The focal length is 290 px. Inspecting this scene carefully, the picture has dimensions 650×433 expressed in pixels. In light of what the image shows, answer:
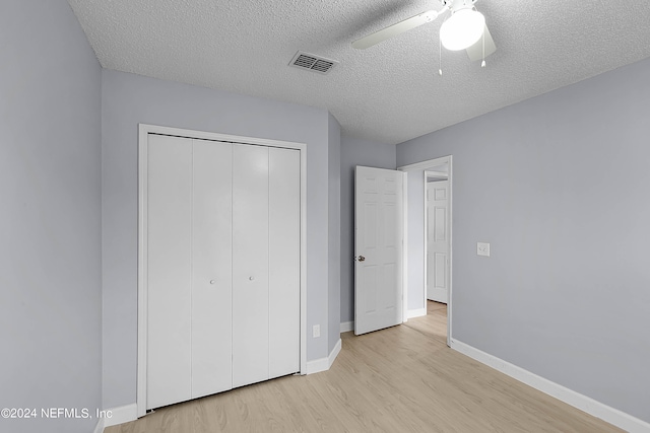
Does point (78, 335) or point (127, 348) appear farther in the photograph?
point (127, 348)

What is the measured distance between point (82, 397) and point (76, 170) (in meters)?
1.25

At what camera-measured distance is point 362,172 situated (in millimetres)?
3635

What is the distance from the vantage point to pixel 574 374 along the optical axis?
88.1 inches

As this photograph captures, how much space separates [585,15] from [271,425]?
10.1 feet

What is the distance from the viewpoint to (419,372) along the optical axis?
2.72 m

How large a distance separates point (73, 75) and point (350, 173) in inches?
111

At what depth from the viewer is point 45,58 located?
120 cm

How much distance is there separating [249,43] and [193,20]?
32 cm

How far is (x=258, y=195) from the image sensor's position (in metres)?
2.53

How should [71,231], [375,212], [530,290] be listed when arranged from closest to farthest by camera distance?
[71,231]
[530,290]
[375,212]

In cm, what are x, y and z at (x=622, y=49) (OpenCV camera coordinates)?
(186, -105, 181)

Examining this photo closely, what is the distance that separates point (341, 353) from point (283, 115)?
2.51 metres

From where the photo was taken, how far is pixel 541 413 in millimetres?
2137

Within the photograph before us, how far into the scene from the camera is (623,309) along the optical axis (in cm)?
200

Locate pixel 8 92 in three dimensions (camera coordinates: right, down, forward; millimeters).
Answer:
(-1031, -404, 944)

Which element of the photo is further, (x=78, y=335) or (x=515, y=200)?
(x=515, y=200)

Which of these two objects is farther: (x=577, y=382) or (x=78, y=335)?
(x=577, y=382)

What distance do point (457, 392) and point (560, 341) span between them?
919mm

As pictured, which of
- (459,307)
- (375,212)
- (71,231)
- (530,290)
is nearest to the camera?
(71,231)

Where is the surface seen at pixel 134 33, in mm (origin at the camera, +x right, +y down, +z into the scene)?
(-1110, -1066, 1688)

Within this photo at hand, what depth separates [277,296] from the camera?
102 inches

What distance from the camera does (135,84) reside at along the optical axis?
2.13m
